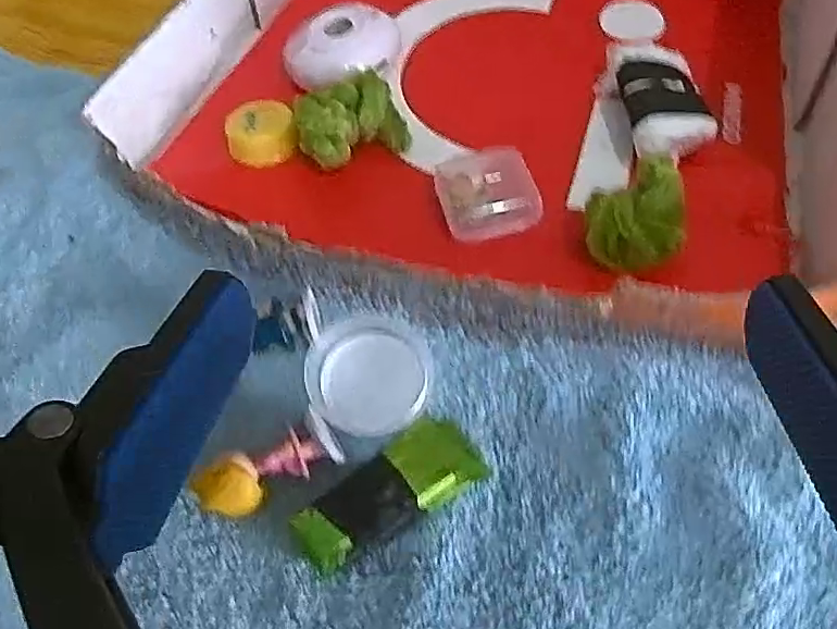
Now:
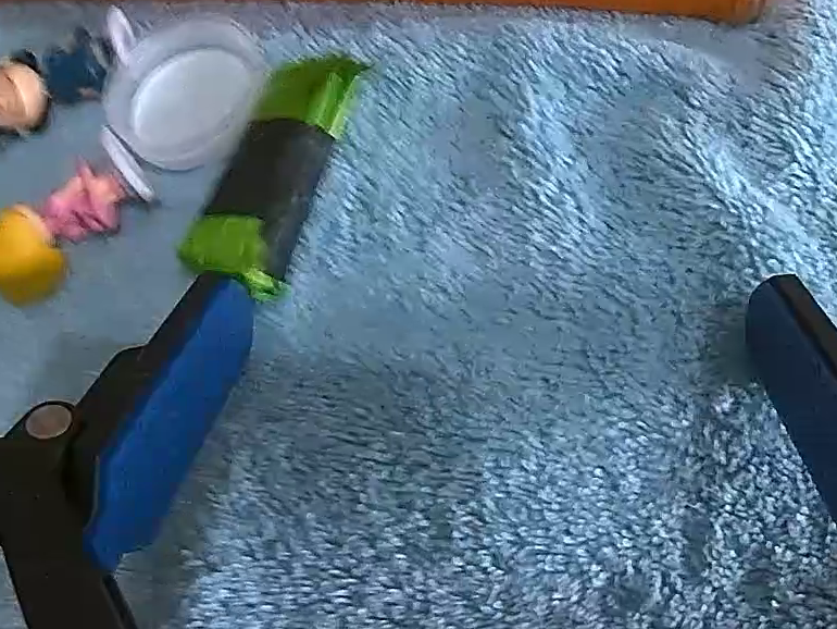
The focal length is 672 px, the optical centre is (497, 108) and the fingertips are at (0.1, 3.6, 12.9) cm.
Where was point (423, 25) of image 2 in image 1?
[559, 349]
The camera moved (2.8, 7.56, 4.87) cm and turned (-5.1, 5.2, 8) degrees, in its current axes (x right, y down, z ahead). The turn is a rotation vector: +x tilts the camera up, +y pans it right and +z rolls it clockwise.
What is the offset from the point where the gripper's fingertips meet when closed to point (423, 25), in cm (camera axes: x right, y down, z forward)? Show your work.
Match in image 1: (559, 349)
Lens distortion: small
With the camera's turn undone = (559, 349) rotated by (5.1, -5.2, -8) degrees = (525, 276)
Shift in y = 276 - 25 = 251 px
Pixels from centre = 276 - 108 = 168 px
Depth = (focal length * move down - pixels from centre * move ahead) / shift = (672 * 7.56 - 168 * 4.87) / 251 = (5080.32 - 818.16) / 251 = 4262.16 / 251 = 17.0 cm
Right of the camera = (x - centre x) * depth / focal length = (423 - 497) * 17.0 / 672 = -1.9 cm
Down from the camera = (y - centre y) * depth / focal length = (25 - 108) * 17.0 / 672 = -2.1 cm
Offset = (right, down, depth) - fingertips = (-1.9, -2.1, 17.0) - (0.1, 3.6, 12.9) = (-2.0, -5.7, 4.1) cm
Between the fingers? no
